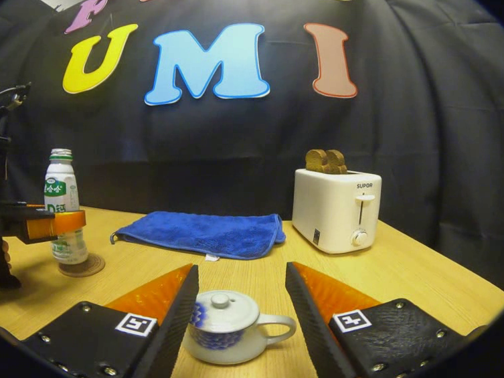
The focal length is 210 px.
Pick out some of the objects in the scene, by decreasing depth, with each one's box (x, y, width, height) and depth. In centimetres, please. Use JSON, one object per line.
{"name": "colorful letter cutout", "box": [304, 23, 53, 75], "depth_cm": 55.2}
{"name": "colorful letter cutout", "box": [145, 23, 125, 83], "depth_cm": 54.1}
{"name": "colorful letter cutout", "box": [63, 24, 75, 70], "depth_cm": 52.2}
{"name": "blue towel", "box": [110, 211, 175, 49], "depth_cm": 38.6}
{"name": "white toaster", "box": [292, 169, 90, 85], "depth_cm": 33.1}
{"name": "brown round coaster", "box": [58, 254, 47, 23], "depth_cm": 27.2}

